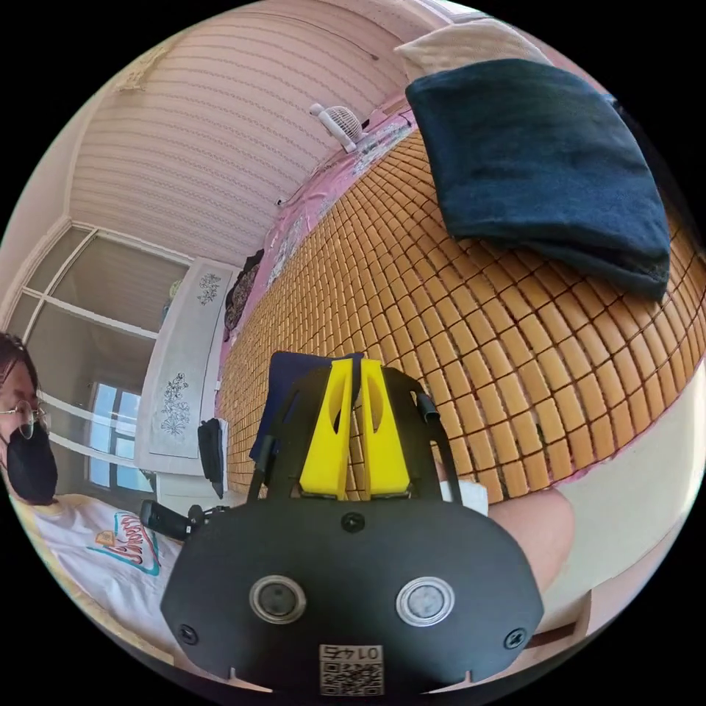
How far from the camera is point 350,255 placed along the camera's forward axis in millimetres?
373

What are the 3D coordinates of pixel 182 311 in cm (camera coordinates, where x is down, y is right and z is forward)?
(-34.5, -122.9, 114.4)

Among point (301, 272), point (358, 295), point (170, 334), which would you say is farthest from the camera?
point (170, 334)

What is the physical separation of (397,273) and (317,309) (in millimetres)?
208

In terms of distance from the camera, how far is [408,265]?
0.259 meters

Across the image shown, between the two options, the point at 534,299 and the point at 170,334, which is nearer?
the point at 534,299

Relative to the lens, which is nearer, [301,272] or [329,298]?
[329,298]

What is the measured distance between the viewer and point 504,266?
6.49 inches

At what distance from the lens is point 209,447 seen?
27.12 inches

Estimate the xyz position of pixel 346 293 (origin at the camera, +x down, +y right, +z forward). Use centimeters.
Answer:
(-11.7, -1.4, 34.9)

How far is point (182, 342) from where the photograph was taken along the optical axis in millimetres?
1078

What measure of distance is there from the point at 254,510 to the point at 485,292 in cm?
23.7

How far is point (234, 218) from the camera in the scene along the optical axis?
48.34 inches

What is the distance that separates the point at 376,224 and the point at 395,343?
253 mm

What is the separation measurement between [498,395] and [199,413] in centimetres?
136.4

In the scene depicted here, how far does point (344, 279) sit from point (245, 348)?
60.4 cm

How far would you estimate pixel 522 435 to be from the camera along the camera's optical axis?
0.130 metres

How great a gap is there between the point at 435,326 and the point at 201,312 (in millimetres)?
1613

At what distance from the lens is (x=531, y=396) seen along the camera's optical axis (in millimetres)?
132

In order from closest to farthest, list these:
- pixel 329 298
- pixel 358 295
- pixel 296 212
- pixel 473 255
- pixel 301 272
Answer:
pixel 473 255 → pixel 358 295 → pixel 329 298 → pixel 301 272 → pixel 296 212

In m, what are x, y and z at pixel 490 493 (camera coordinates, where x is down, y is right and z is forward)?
(0.116, 0.119, 0.134)

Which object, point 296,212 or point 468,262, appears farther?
point 296,212

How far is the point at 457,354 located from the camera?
0.190 meters
